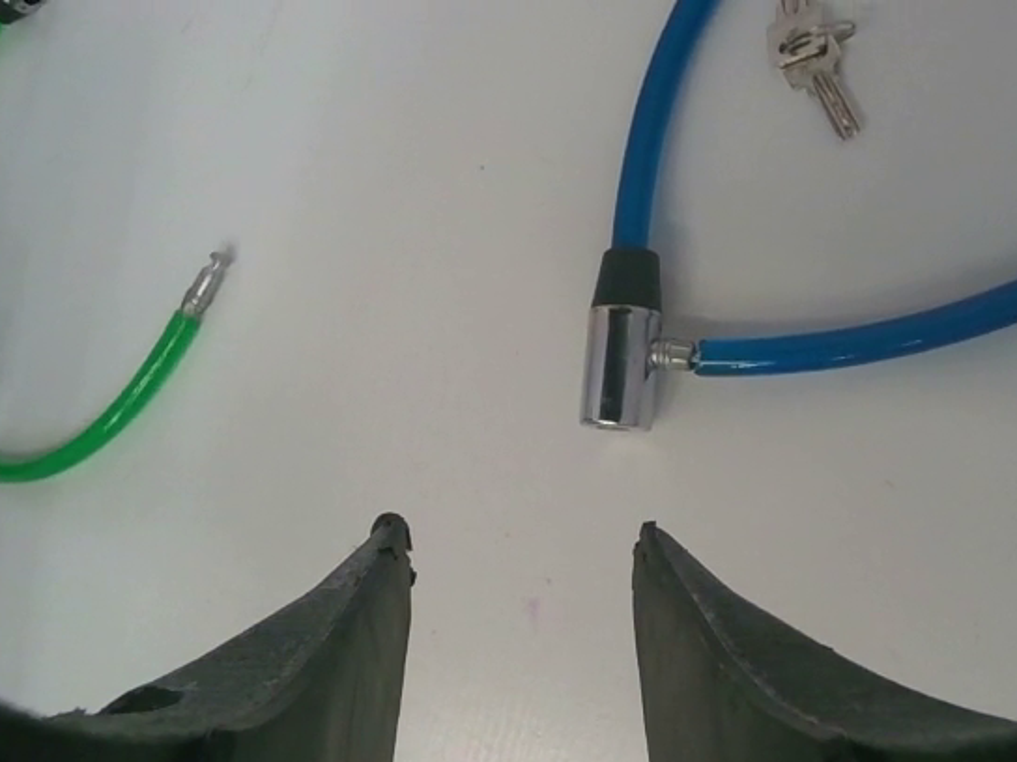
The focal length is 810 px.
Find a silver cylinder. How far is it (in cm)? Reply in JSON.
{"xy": [627, 327], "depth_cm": 26.3}
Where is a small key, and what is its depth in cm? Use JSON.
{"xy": [808, 38], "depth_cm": 26.3}
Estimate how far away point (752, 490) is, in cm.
26.2
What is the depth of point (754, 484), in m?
0.261
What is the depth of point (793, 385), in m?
0.258
